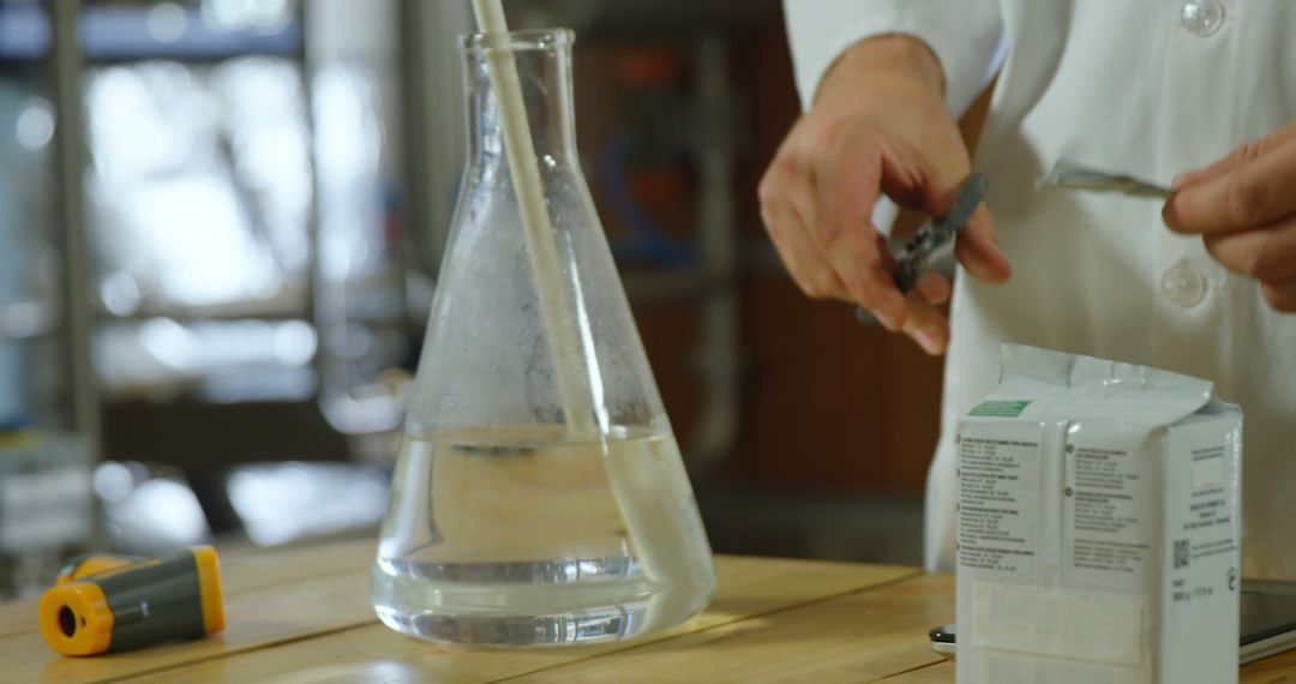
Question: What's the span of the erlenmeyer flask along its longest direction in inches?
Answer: close to 11.0 inches

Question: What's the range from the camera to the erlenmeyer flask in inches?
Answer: That's 45.9 inches.

